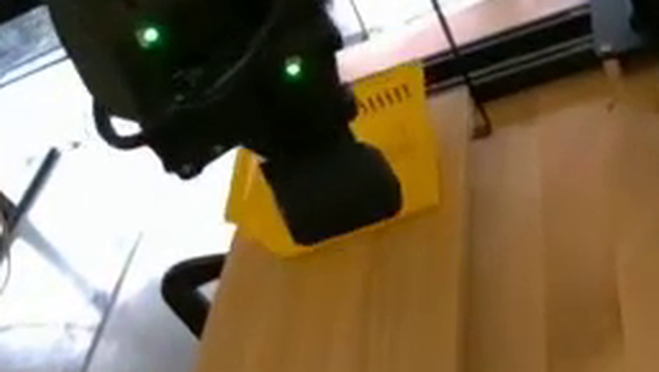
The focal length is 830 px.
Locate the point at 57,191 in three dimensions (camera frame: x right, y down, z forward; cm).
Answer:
(-88.9, 2.5, 282.6)

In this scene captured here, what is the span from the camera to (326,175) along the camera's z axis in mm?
441

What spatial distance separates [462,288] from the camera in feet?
1.67

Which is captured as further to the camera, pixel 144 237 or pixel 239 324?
pixel 144 237

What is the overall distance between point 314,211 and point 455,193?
0.17 m

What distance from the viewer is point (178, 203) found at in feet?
7.86

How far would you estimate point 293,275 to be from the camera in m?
0.59

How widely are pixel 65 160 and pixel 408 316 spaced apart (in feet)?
8.76

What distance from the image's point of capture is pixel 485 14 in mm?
788

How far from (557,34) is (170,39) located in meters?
0.43

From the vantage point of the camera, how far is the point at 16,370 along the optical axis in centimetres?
215.1

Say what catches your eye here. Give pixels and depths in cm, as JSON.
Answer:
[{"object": "yellow basket", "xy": [391, 126], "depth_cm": 59.8}]

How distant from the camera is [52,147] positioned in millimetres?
3029

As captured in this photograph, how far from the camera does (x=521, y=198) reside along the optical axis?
596mm

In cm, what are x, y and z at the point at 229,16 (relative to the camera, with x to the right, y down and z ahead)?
(-4.5, -7.7, 40.2)

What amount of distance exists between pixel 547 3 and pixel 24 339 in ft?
6.19
